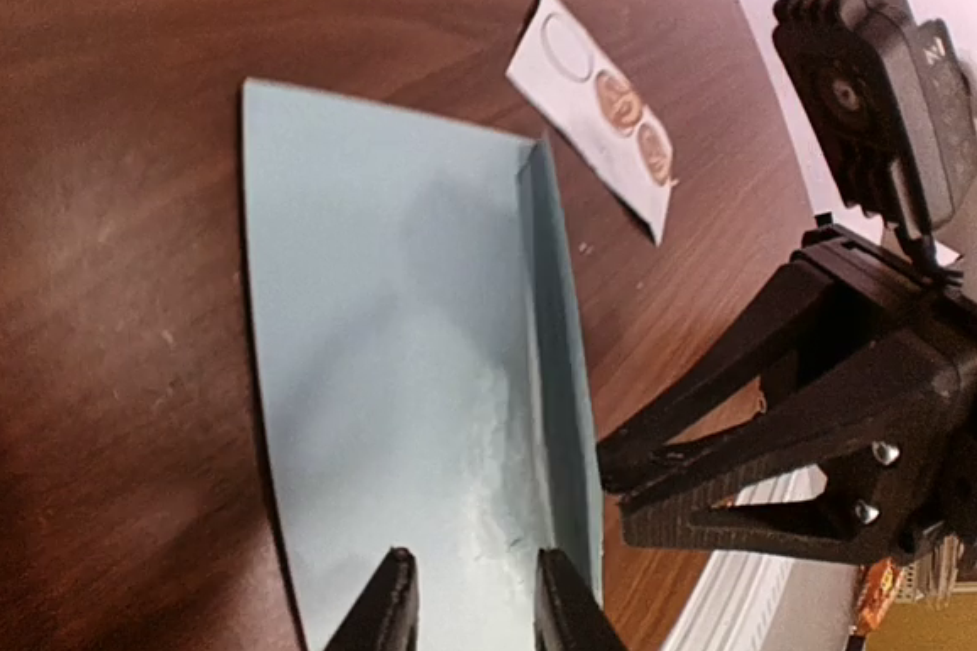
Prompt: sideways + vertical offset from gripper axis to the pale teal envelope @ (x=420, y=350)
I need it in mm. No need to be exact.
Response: left 15mm / up 8mm

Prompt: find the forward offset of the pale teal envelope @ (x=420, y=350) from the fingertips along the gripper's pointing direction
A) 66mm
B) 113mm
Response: A

